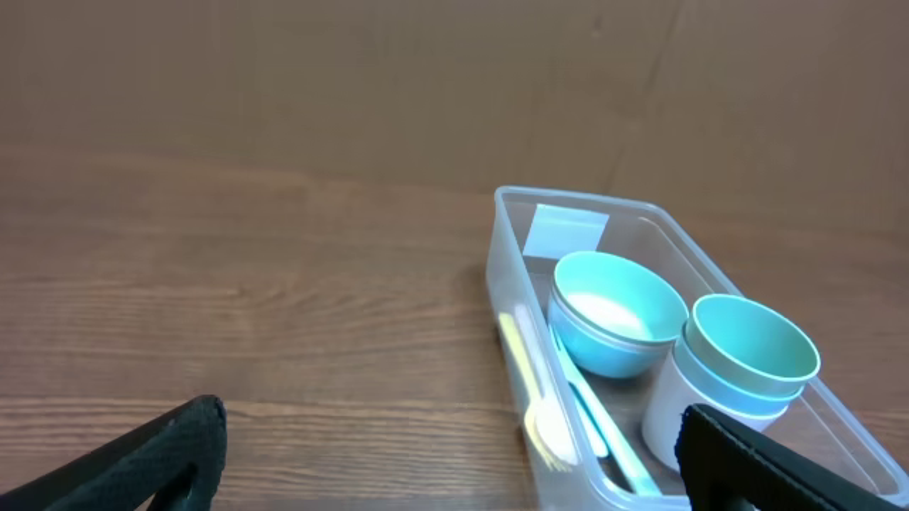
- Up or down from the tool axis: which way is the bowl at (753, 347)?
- down
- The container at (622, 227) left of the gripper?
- no
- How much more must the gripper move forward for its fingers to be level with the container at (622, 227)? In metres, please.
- 0.383 metres
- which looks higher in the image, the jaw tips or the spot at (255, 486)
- the jaw tips
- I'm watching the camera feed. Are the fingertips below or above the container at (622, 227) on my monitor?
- below
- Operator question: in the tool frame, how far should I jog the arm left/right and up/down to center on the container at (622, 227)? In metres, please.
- right 0.176 metres; down 0.115 metres
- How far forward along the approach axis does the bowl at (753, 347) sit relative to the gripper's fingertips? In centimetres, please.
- 19.1 centimetres
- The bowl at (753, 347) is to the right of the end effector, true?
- yes
